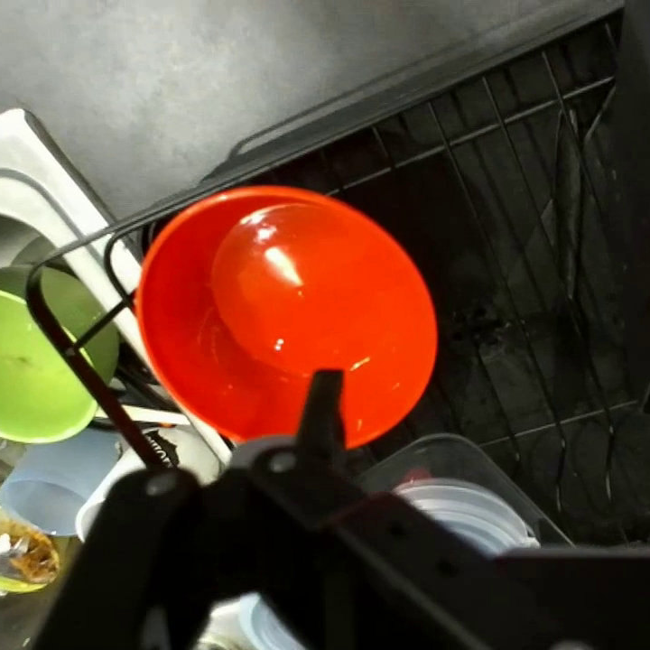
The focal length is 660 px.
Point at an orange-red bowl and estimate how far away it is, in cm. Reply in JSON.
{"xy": [283, 294], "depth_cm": 34.8}
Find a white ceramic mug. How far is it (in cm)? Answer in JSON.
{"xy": [179, 443], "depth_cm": 61.4}
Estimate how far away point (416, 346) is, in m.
0.313
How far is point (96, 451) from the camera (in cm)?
63.6
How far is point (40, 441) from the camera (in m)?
0.541
